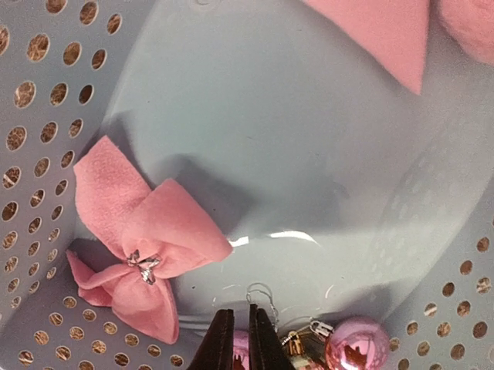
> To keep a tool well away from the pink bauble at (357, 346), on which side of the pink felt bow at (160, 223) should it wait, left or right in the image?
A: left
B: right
A
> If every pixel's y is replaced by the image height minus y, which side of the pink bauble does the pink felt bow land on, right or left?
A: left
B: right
A
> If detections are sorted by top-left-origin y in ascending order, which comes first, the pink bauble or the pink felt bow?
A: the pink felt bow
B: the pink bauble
A
